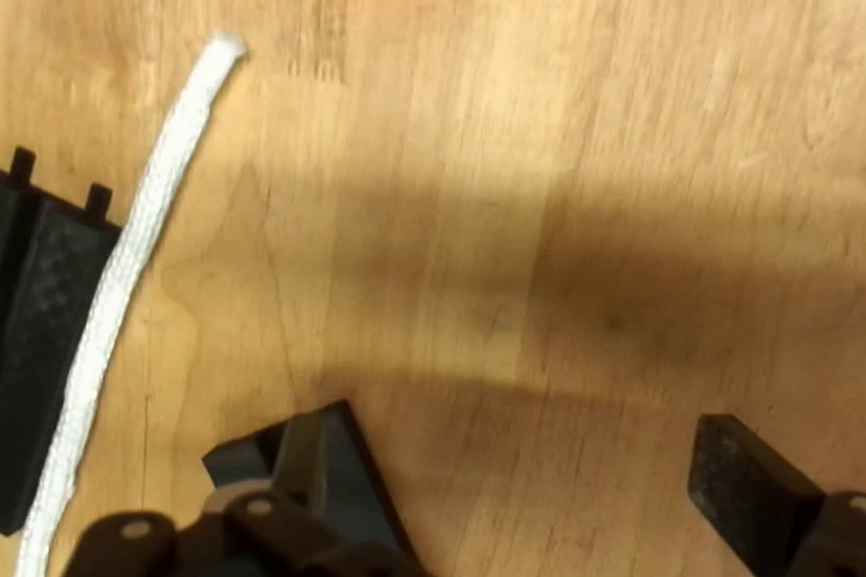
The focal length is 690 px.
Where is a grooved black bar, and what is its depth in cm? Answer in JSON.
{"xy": [74, 238], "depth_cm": 27.6}
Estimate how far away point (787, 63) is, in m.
0.22
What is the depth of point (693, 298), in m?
0.25
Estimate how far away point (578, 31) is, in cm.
23.4
